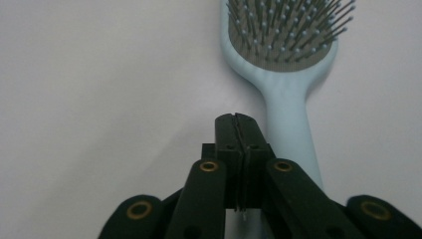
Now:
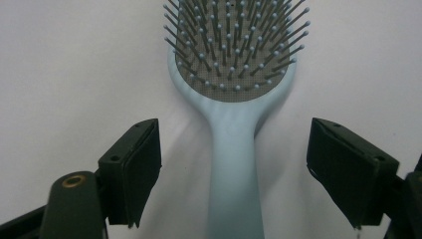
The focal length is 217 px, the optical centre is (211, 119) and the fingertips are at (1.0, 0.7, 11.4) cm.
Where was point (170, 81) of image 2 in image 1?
[221, 58]
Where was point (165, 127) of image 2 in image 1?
[216, 101]
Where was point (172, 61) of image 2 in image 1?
[226, 38]
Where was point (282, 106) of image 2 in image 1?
[323, 83]
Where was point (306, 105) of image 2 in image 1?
[345, 83]
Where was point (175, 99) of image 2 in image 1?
[224, 76]
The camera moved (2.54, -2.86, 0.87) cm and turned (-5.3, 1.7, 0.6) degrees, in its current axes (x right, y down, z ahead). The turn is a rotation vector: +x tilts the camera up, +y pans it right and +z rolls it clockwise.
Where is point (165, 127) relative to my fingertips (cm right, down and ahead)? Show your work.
Same point in image 1: (216, 101)
Lens distortion: small
With the camera's turn undone = (216, 101) rotated by (5.3, -1.7, -0.6) degrees = (209, 81)
Disparity in y = 81 − 127 = -46 px
Pixels from centre = 81 − 119 = -38 px
Depth = (focal length × move down − pixels from centre × move ahead) / disparity = (217 × (-2.86) − (-38) × 0.87) / (-46) = (-620.62 − (-33.06)) / (-46) = -587.56 / (-46) = 12.8 cm
Right of the camera = (x − centre x) × depth / focal length = (165 − 211) × 12.8 / 217 = -2.7 cm
Down from the camera = (y − centre y) × depth / focal length = (127 − 119) × 12.8 / 217 = 0.5 cm
From the fingertips = (right, down, depth) − fingertips = (-2.7, 0.5, 12.8) − (1.0, 0.7, 11.4) = (-3.7, -0.2, 1.4) cm
Between the fingers? maybe
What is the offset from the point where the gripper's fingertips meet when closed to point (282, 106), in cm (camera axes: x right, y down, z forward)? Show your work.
Same point in image 1: (323, 83)
Lens distortion: small
With the camera's turn undone = (323, 83) rotated by (5.3, -1.7, -0.6) degrees = (317, 62)
Disparity in y = 62 − 106 = -44 px
Pixels from centre = 62 − 119 = -57 px
Depth = (focal length × move down − pixels from centre × move ahead) / disparity = (217 × (-2.86) − (-57) × 0.87) / (-44) = (-620.62 − (-49.59)) / (-44) = -571.03 / (-44) = 13.0 cm
Right of the camera = (x − centre x) × depth / focal length = (282 − 211) × 13.0 / 217 = 4.3 cm
Down from the camera = (y − centre y) × depth / focal length = (106 − 119) × 13.0 / 217 = -0.8 cm
From the fingertips = (right, down, depth) − fingertips = (4.3, -0.8, 13.0) − (1.0, 0.7, 11.4) = (3.3, -1.5, 1.6) cm
Between the fingers? no
